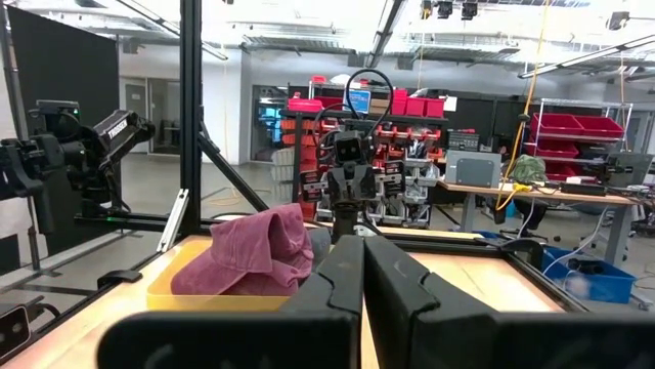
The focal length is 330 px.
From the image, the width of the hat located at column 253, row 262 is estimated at 3.5 inches.
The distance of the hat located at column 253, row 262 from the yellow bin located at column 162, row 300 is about 4.4 inches.
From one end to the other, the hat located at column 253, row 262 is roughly 7.2 inches.
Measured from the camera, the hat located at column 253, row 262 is 14.7 inches away.
